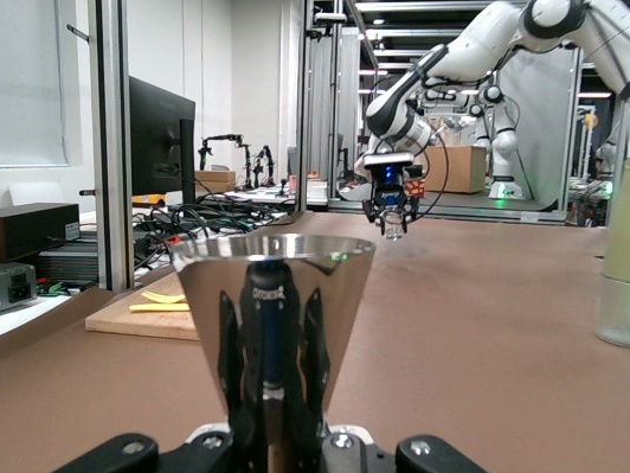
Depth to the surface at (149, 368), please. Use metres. Approximately 0.477 metres
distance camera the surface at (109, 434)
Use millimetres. Approximately 363 millimetres
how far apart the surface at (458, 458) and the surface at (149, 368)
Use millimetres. Approximately 429 millimetres
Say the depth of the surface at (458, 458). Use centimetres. Approximately 11.1 centimetres
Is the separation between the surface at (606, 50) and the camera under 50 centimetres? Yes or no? No
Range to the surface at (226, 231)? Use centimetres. Approximately 138.9 centimetres
